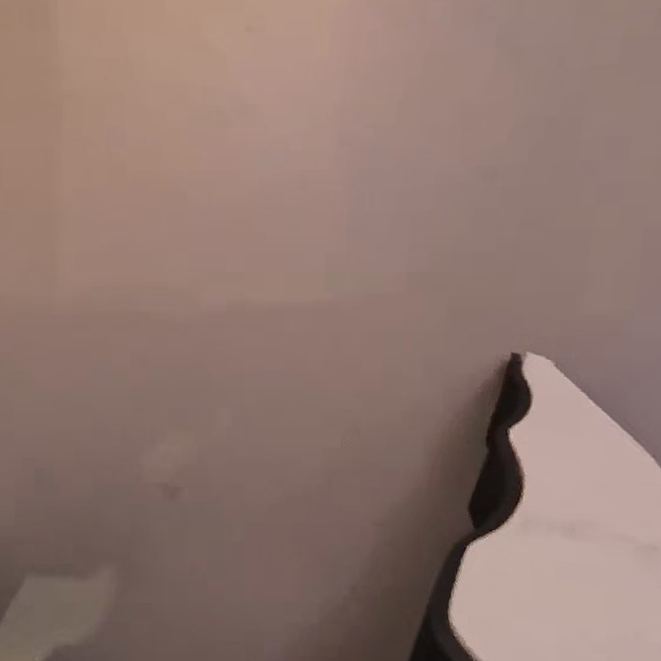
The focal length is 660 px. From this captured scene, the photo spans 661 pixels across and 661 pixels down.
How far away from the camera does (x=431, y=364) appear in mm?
144

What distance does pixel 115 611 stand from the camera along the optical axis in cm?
12.5

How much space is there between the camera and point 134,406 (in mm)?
130

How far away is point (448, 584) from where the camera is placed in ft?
0.250

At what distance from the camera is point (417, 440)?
0.142 metres

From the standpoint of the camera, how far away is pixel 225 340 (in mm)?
135

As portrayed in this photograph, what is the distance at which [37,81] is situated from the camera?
0.433 ft

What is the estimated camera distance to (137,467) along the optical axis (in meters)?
0.129
